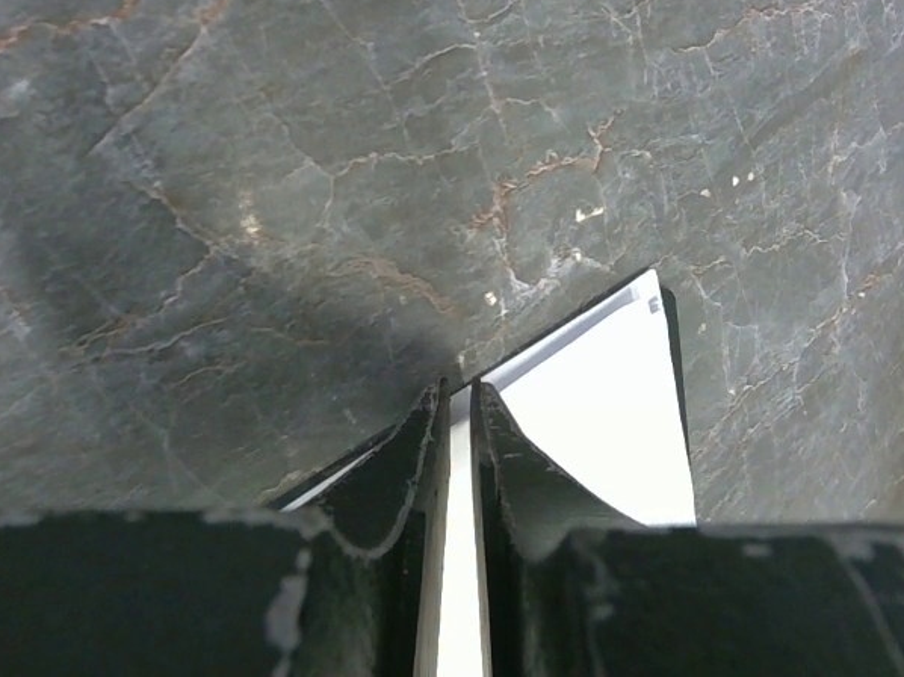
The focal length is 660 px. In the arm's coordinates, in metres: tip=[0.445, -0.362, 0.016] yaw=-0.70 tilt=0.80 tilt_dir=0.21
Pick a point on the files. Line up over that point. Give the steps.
Files: pixel (602, 420)
Going straight down, the gripper lands at: (446, 390)
Gap right in the image ≈ 0.051 m
Gap up in the image ≈ -0.021 m
Image right, in the arm's axes = (cos(yaw), sin(yaw)) = (cos(-0.70), sin(-0.70)) = (0.765, -0.644)
Image up, in the arm's axes = (-sin(yaw), cos(yaw)) = (0.644, 0.765)
Move = gap right × image right + gap up × image up = 0.051 × (0.765, -0.644) + (-0.021) × (0.644, 0.765) = (0.025, -0.049) m
New position = tip + move = (0.445, -0.362) + (0.025, -0.049) = (0.470, -0.411) m
Length of the move = √(0.025² + (-0.049)²) = 0.055 m
Lined up before the move (within 0.02 m)? 0.055 ≥ 0.02, so no
